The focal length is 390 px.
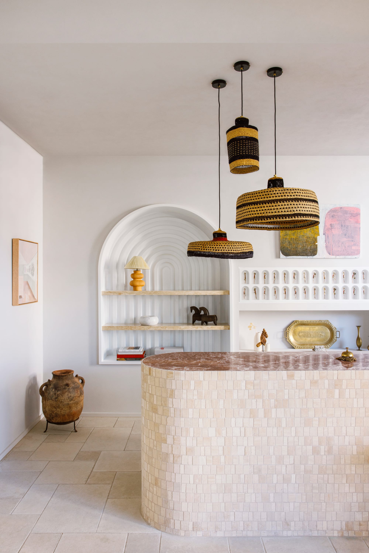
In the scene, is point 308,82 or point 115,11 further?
point 308,82

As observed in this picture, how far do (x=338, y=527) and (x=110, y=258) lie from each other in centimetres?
348

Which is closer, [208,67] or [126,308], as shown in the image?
[208,67]

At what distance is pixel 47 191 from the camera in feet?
15.1

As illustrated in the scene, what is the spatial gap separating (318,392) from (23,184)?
3.39 meters

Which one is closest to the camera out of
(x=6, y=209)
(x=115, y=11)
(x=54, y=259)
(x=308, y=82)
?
(x=115, y=11)

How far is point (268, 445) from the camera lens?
2.42 metres

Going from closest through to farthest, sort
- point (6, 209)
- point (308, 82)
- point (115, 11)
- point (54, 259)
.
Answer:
point (115, 11) < point (308, 82) < point (6, 209) < point (54, 259)

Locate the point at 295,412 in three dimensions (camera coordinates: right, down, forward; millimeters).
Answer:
(683, 832, 2418)

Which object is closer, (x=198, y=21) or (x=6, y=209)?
(x=198, y=21)

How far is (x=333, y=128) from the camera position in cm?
377

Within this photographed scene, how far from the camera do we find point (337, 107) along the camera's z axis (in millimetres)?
3289

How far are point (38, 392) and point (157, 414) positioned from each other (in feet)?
8.11

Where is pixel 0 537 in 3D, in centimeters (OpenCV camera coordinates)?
(-114, 162, 244)

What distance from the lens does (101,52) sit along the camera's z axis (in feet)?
7.96

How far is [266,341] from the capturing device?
4.75 metres

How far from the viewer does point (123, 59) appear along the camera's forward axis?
8.19 feet

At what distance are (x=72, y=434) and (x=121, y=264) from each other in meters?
1.99

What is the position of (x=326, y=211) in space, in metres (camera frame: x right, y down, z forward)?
(1.68, -0.76, 4.64)

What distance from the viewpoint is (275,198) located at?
6.61ft

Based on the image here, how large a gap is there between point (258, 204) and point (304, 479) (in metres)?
1.70

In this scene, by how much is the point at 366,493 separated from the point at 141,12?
321 centimetres

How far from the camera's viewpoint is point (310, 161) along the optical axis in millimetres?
4641
